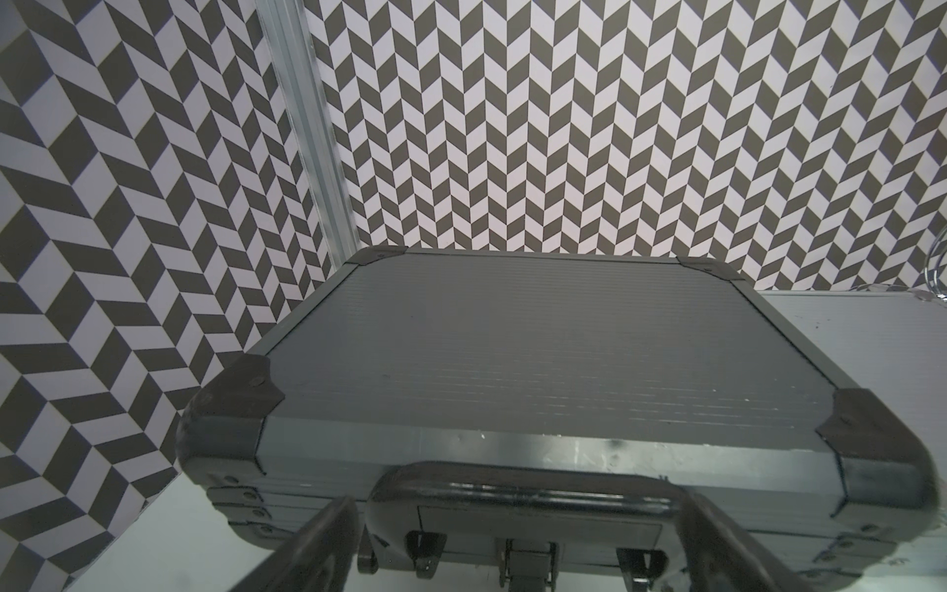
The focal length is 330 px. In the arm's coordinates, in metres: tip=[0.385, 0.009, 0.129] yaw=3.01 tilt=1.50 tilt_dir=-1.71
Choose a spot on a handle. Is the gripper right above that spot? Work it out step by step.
Handle: pixel (523, 487)
Where the gripper would land: (483, 516)
Gap right in the picture ≈ 0.013 m
Gap up in the picture ≈ 0.007 m
Picture right, in the arm's axes = (cos(yaw), sin(yaw)) = (cos(3.01), sin(3.01)) = (-0.991, 0.131)
Picture up, in the arm's axes = (-sin(yaw), cos(yaw)) = (-0.131, -0.991)
Move = gap right × picture right + gap up × picture up = 0.013 × (-0.991, 0.131) + 0.007 × (-0.131, -0.991) = (-0.014, -0.005) m
Target = tip + move = (0.385, 0.009) + (-0.014, -0.005) = (0.371, 0.004) m
Distance to move = √((-0.014)² + (-0.005)²) = 0.015 m
Lined up (within 0.02 m)? 0.015 < 0.02, so yes
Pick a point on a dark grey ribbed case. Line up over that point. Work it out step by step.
Dark grey ribbed case: pixel (539, 349)
Where the gripper would land: (483, 516)
Gap right in the picture ≈ 0.031 m
Gap up in the picture ≈ 0.084 m
Picture right, in the arm's axes = (cos(yaw), sin(yaw)) = (cos(3.01), sin(3.01)) = (-0.991, 0.131)
Picture up, in the arm's axes = (-sin(yaw), cos(yaw)) = (-0.131, -0.991)
Move = gap right × picture right + gap up × picture up = 0.031 × (-0.991, 0.131) + 0.084 × (-0.131, -0.991) = (-0.042, -0.079) m
Target = tip + move = (0.385, 0.009) + (-0.042, -0.079) = (0.343, -0.070) m
Distance to move = √((-0.042)² + (-0.079)²) = 0.089 m
Lined up to begin with (within 0.02 m)? 0.089 ≥ 0.02, so no
